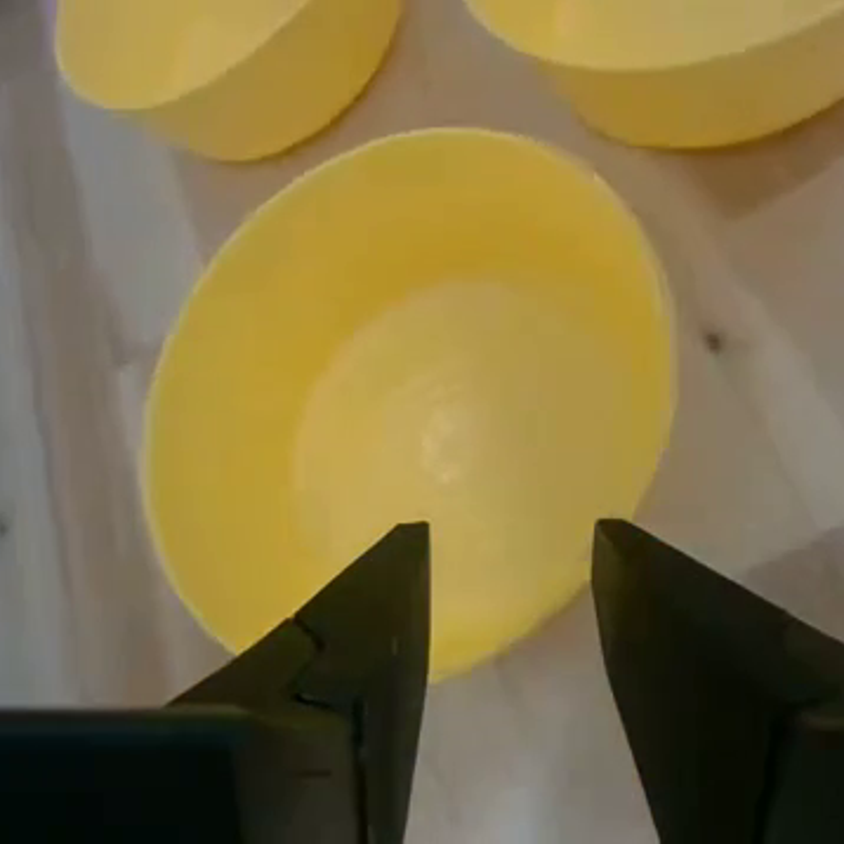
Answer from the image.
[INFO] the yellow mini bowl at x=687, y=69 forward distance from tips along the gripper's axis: 0.070 m.
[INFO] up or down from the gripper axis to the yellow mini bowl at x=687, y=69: Up.
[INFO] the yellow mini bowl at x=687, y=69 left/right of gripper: Right.
